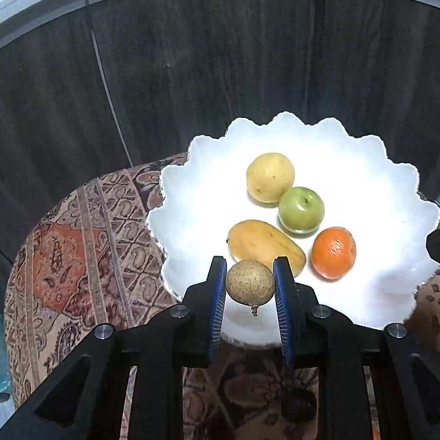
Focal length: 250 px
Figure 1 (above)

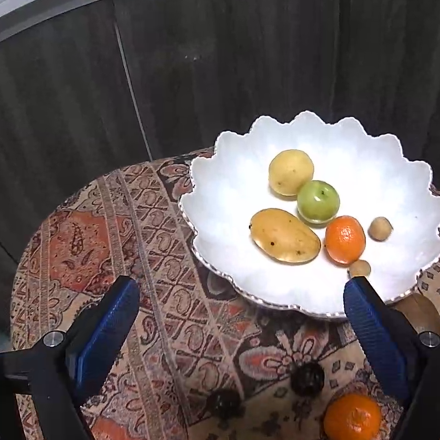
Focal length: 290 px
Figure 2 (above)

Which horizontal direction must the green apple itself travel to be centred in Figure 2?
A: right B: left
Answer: B
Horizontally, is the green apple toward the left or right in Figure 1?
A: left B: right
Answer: B
